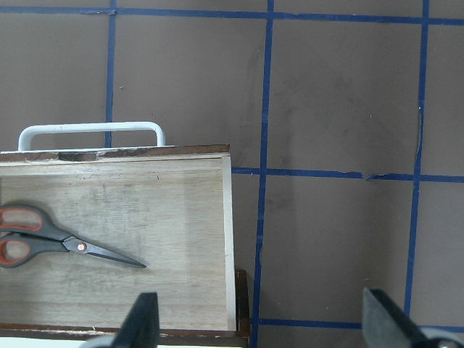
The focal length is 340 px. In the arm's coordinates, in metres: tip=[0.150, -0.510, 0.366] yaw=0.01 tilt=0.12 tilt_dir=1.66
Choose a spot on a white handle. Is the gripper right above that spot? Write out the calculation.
White handle: pixel (32, 130)
Going straight down, the gripper lands at: (246, 216)
Gap right in the picture: about -0.240 m
Gap up in the picture: about 0.118 m
Picture right, in the arm's axes = (cos(yaw), sin(yaw)) = (cos(0.01), sin(0.01)) = (1.000, 0.010)
Picture up, in the arm's axes = (-sin(yaw), cos(yaw)) = (-0.010, 1.000)
Move = gap right * picture right + gap up * picture up = -0.240 * (1.000, 0.010) + 0.118 * (-0.010, 1.000) = (-0.241, 0.116) m
Target = tip + move = (0.150, -0.510) + (-0.241, 0.116) = (-0.091, -0.394) m
Distance to move = sqrt((-0.241)^2 + 0.116^2) = 0.267 m
Lined up (within 0.02 m)? 0.267 >= 0.02, so no
